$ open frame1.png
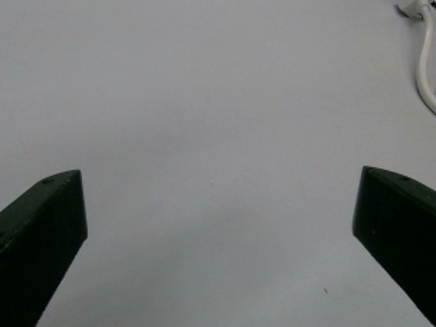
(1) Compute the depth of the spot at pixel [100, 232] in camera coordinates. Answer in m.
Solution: approximately 0.145 m
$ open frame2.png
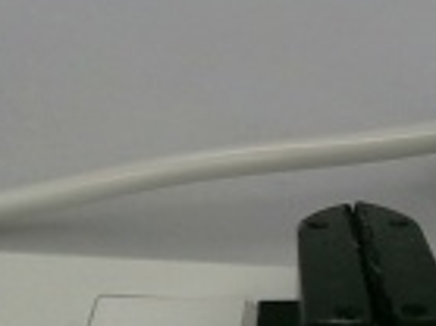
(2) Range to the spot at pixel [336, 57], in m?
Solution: approximately 0.189 m
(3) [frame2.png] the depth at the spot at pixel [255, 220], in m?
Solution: approximately 0.159 m
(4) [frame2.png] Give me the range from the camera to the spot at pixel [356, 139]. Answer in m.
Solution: approximately 0.141 m
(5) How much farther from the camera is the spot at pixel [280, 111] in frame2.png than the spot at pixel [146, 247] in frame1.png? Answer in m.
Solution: 0.033 m
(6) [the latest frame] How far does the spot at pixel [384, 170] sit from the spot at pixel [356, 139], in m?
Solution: approximately 0.025 m
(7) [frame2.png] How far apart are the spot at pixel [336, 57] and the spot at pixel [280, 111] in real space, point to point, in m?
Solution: approximately 0.025 m
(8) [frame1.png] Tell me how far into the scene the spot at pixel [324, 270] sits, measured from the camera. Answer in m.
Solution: approximately 0.160 m
